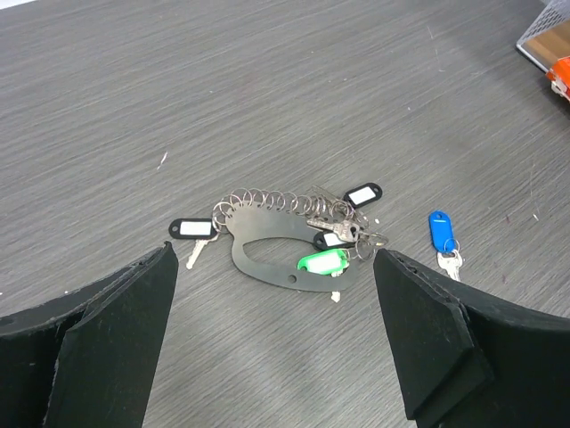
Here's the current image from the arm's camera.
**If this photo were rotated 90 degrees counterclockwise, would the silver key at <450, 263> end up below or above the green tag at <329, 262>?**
Above.

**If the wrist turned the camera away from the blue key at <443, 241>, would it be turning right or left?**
Left.

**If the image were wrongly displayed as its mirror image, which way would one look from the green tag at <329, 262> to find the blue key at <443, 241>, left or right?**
Left.

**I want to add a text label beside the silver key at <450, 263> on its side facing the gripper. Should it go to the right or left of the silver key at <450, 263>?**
Left.

